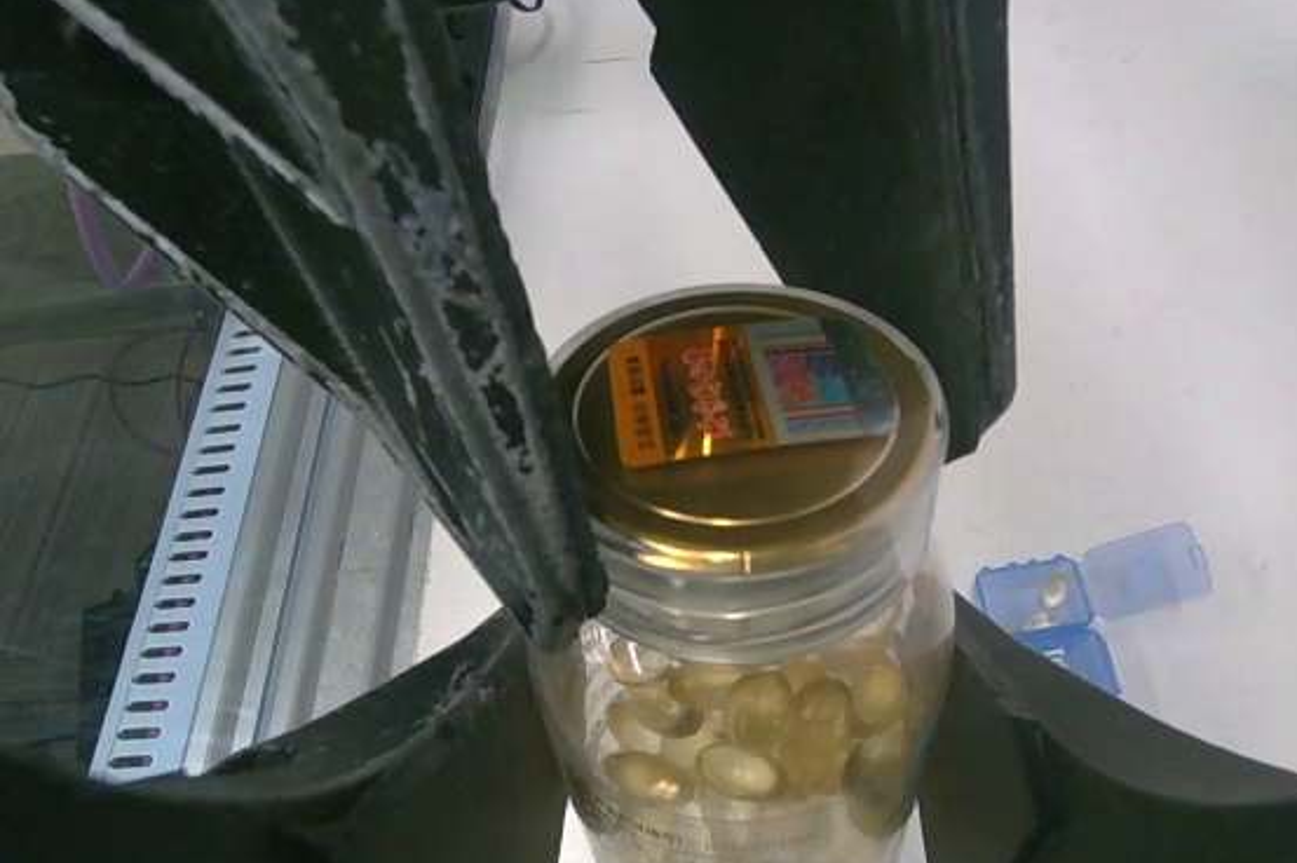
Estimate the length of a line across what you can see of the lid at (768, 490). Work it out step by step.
Real size ≈ 3.8 cm
Edge pixels: (730, 286), (799, 648)
Size in pixels = √((799 - 730)² + (648 - 286)²) = 369 px
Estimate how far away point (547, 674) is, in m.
0.105
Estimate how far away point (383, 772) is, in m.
0.071
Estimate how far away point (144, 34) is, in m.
0.065
